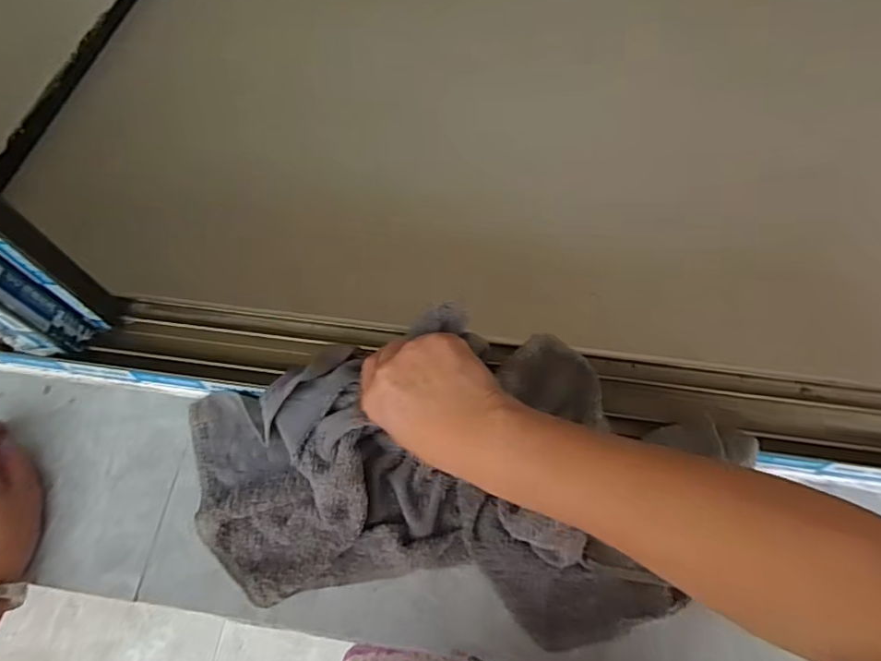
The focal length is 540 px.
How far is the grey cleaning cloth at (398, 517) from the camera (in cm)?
38.8
